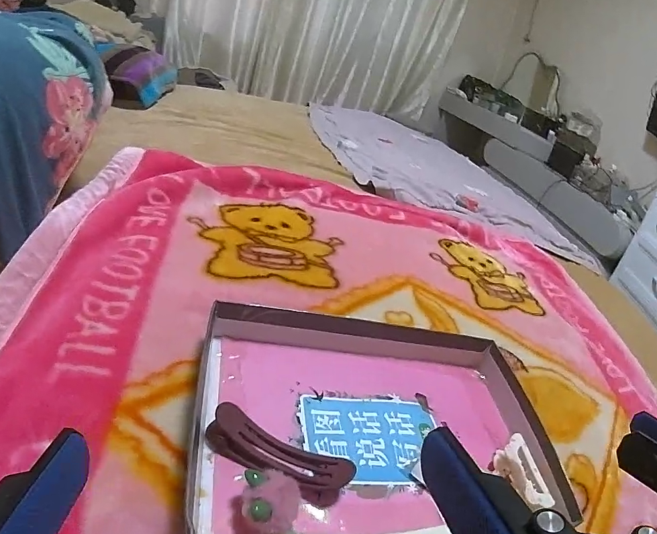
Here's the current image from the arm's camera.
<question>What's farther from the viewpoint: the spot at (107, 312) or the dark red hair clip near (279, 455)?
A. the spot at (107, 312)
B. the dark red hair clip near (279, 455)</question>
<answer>A</answer>
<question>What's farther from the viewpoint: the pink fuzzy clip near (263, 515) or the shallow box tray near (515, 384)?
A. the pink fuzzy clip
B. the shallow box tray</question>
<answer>B</answer>
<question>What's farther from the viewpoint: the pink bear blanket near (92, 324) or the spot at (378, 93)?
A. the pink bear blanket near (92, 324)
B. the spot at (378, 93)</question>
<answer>B</answer>
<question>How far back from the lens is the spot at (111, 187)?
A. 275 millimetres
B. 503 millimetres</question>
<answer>B</answer>
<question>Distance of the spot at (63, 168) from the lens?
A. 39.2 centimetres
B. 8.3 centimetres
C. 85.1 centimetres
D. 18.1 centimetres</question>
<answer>A</answer>
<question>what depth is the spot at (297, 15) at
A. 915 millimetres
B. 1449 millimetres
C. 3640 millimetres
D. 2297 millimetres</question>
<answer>D</answer>
